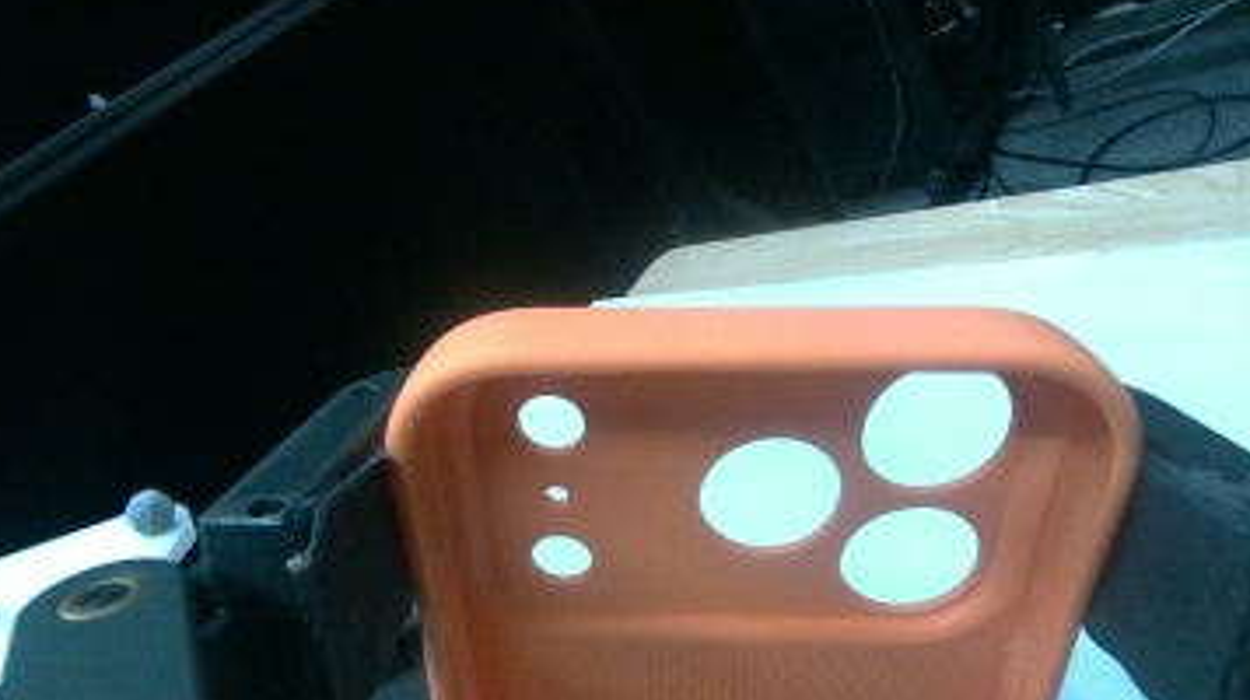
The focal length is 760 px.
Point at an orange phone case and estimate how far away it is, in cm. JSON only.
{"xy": [688, 642], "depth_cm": 9.3}
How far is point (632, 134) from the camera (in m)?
1.521
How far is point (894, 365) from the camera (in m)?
0.072
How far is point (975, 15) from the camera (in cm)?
165.8
